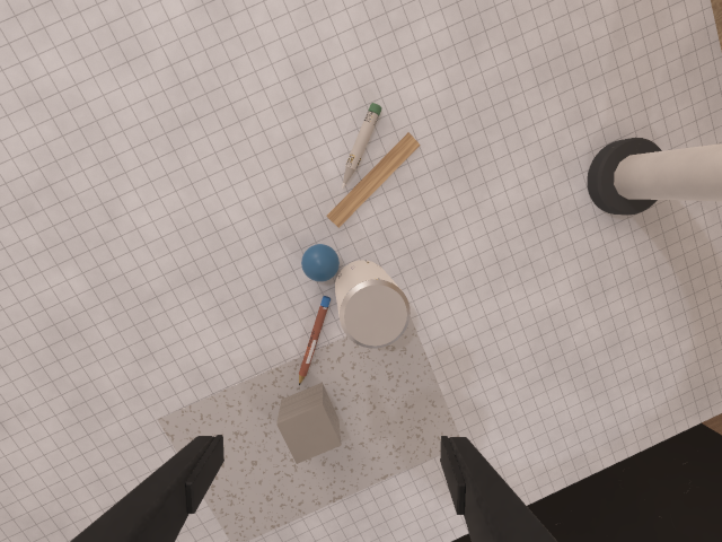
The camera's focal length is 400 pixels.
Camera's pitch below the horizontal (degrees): 78
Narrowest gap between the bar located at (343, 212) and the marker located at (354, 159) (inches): 0.4
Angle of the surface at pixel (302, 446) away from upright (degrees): 90
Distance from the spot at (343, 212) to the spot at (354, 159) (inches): 2.4
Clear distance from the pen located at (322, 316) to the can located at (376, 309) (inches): 0.3
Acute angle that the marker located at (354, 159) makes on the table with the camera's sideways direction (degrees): 67
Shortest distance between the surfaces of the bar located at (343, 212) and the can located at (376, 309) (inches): 1.7
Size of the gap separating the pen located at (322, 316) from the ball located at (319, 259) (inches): 0.9
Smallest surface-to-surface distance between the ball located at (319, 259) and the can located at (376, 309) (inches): 0.2
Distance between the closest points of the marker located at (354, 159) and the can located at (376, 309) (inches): 3.3
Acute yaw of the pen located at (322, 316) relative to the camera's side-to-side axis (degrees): 72
